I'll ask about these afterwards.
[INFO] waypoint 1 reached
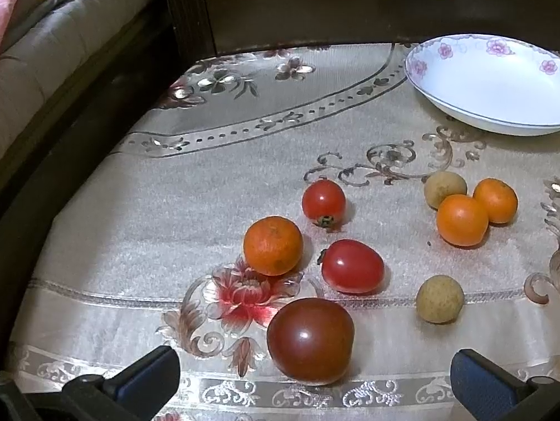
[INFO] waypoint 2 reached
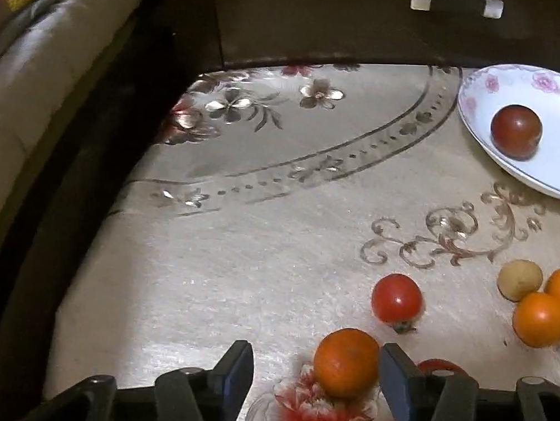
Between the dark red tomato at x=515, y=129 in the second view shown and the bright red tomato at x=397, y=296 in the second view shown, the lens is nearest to the bright red tomato.
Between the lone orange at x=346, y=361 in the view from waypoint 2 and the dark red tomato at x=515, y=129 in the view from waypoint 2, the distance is 215 mm.
